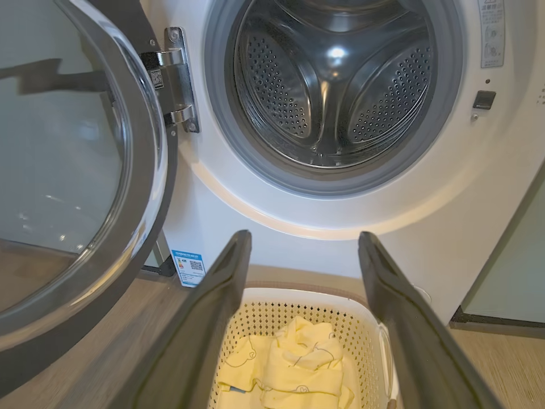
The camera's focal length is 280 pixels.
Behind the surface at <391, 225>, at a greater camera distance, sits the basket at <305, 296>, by 7.3 cm.
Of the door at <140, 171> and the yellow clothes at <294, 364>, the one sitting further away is the yellow clothes.
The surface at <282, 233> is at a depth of 50.1 cm.
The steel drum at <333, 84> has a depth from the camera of 40.3 cm.
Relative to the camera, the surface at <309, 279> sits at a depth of 55.7 cm.
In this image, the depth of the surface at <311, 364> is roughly 41.8 cm.
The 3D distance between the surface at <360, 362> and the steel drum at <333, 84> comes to 47.2 cm.
